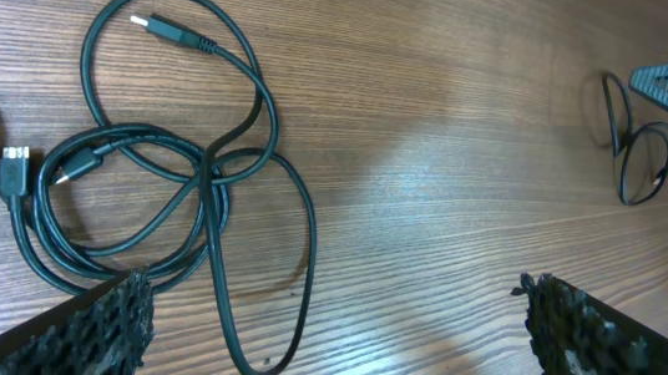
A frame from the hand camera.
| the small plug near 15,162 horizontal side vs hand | left |
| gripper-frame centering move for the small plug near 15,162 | left 7.0 inches, down 1.0 inches |
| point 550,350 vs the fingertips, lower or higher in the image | lower |
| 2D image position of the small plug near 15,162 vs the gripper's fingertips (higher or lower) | higher |
